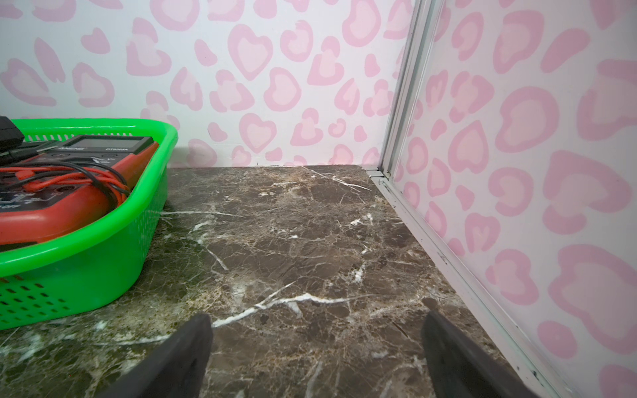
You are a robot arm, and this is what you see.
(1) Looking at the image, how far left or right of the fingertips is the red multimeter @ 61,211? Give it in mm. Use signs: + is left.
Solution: 173
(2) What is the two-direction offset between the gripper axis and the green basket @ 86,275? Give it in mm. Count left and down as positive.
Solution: (179, 38)
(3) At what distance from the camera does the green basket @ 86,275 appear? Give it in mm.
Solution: 172
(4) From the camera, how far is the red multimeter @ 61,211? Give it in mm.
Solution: 151
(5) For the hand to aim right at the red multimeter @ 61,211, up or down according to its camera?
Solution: up
